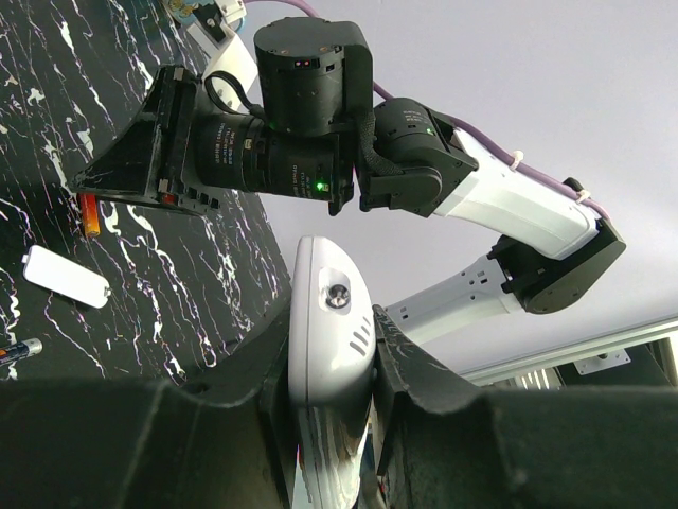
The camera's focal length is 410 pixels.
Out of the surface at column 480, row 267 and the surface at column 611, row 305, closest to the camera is the surface at column 480, row 267.
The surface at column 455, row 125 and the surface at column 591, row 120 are 22.9in apart.
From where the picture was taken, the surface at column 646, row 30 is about 28.2in away.
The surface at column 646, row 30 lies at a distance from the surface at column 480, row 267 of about 23.6in.
